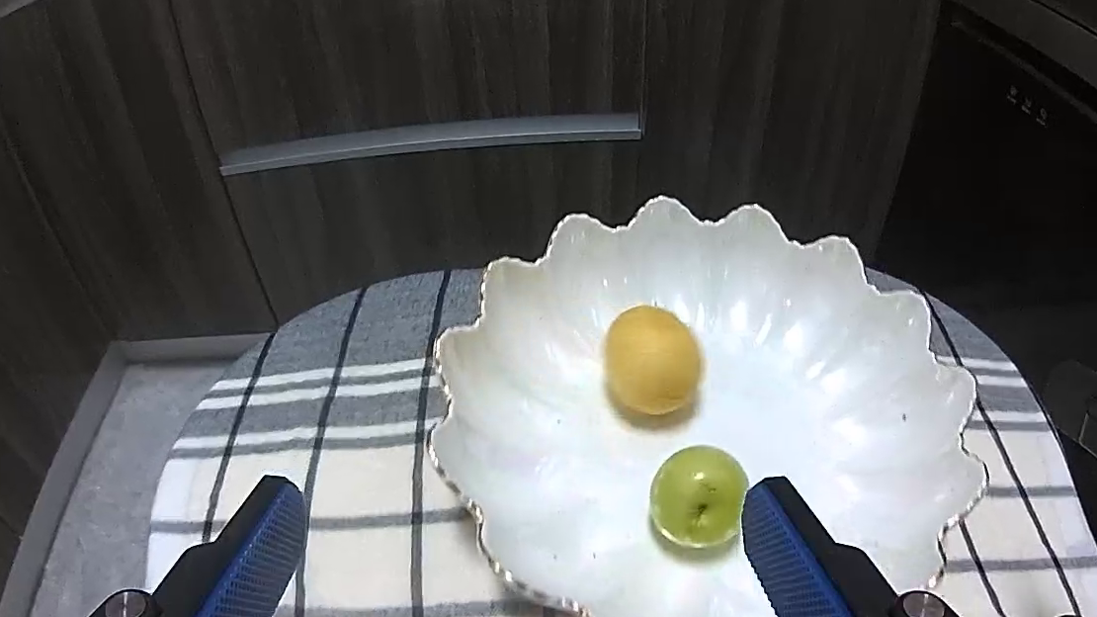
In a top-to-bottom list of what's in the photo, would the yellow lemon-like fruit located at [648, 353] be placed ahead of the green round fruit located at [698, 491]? yes
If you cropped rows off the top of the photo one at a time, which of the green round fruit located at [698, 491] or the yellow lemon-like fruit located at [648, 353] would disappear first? the yellow lemon-like fruit
